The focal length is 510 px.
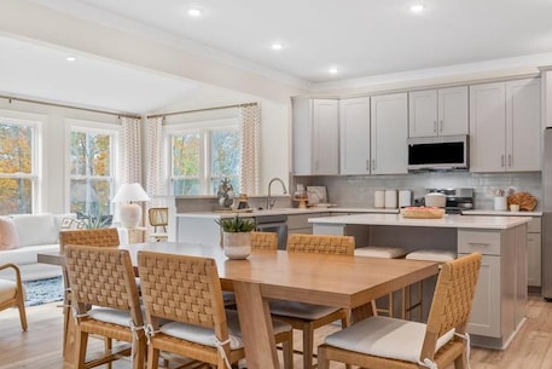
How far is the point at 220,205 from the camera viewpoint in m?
5.36

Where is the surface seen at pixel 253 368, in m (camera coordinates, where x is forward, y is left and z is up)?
(2.10, 0.10, -0.76)

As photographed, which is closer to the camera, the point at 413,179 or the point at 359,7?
the point at 359,7

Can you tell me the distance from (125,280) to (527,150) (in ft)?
15.8

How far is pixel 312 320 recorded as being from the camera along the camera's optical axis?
254 cm

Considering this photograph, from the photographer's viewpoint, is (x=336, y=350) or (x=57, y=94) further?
(x=57, y=94)

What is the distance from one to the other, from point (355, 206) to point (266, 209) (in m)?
1.55

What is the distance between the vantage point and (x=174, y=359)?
10.7 feet

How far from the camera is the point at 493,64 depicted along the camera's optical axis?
19.7ft

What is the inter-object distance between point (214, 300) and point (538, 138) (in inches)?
188

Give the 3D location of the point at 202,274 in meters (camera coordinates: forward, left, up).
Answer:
(2.02, 0.29, -0.36)

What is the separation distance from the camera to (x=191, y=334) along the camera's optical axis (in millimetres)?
2206

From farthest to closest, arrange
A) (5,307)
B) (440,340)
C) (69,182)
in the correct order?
(69,182)
(5,307)
(440,340)

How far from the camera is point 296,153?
6.98 metres

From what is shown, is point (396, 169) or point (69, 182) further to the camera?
point (69, 182)

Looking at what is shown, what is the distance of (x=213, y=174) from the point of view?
8.01 meters

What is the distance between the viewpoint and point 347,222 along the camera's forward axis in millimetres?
4059

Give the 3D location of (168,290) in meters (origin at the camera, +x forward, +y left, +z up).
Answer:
(2.16, 0.46, -0.45)

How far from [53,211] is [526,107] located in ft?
20.9

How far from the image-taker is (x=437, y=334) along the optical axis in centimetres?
187

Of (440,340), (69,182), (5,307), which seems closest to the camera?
(440,340)

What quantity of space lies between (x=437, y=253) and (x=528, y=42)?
2903 millimetres

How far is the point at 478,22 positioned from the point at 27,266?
5.59 metres
